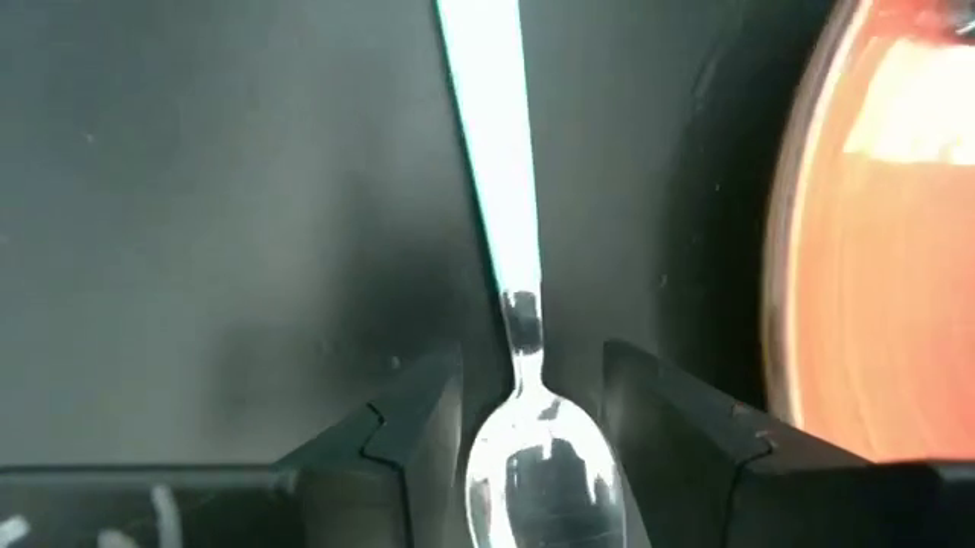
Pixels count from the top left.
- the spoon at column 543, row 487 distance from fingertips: 3cm.
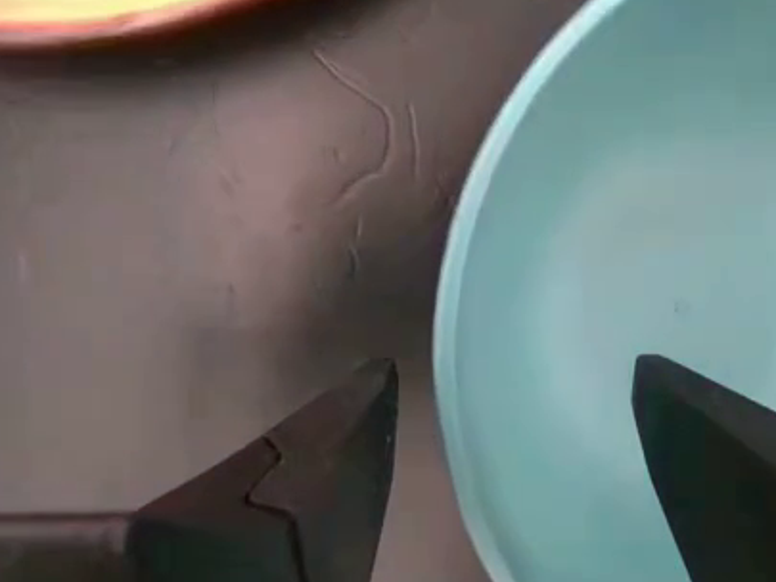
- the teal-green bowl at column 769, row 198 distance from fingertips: 9cm.
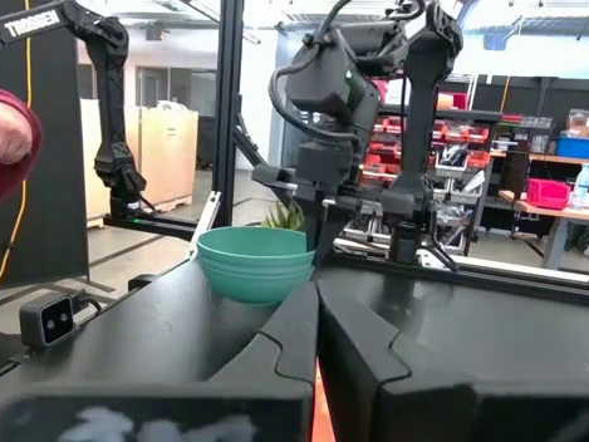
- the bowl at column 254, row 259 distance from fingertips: 31cm.
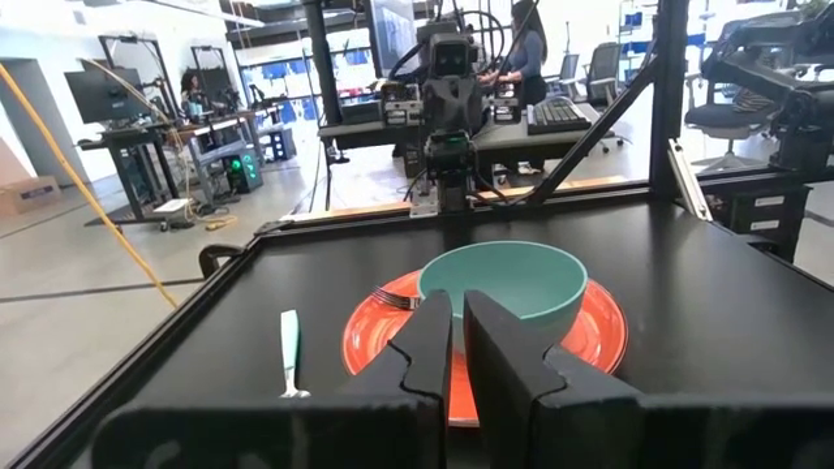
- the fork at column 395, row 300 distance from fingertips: 37cm.
